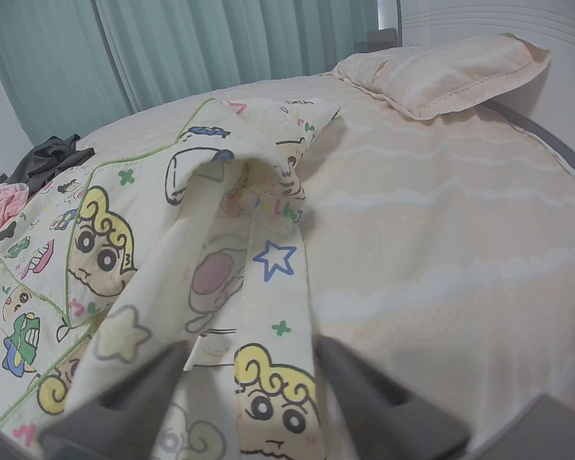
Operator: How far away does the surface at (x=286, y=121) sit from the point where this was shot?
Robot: Approximately 154 millimeters.
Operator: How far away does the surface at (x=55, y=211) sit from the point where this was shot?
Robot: Approximately 185 millimeters.
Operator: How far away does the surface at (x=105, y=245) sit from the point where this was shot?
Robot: Approximately 70 millimeters.
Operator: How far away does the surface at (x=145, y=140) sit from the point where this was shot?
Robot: Approximately 366 millimeters.
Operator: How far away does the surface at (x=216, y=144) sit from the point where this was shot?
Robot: Approximately 78 millimeters.
